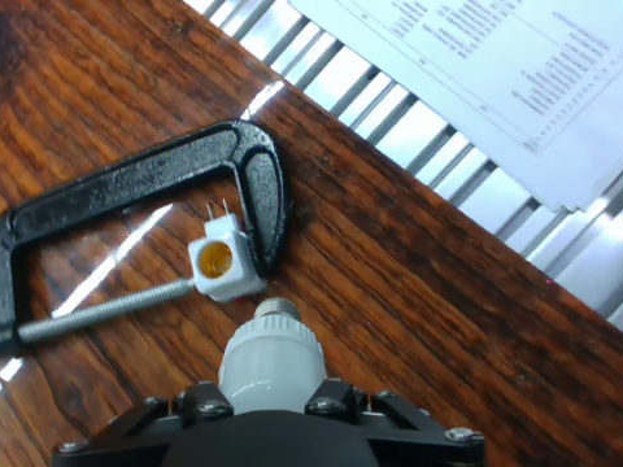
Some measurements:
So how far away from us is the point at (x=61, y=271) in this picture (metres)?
0.512
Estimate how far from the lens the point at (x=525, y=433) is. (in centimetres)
39.2
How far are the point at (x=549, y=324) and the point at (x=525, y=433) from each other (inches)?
2.9
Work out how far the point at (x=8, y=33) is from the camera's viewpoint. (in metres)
0.588
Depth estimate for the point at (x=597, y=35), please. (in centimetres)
43.3
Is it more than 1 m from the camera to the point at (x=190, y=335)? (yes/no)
No.
